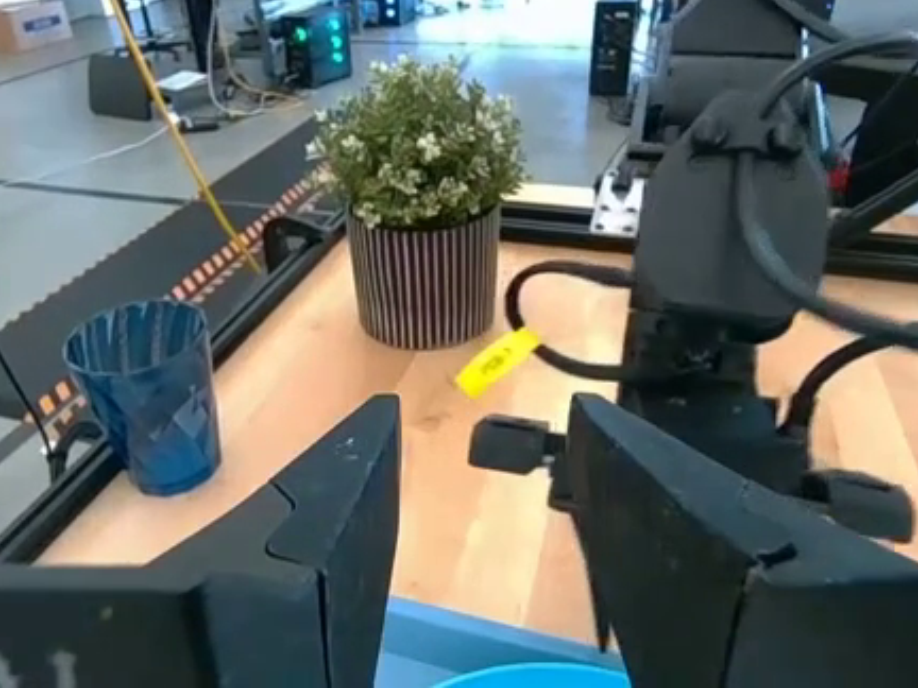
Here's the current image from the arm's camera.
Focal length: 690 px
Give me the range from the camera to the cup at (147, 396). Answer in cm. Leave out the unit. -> 42.4
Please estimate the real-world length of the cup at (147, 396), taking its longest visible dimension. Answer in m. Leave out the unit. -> 0.131
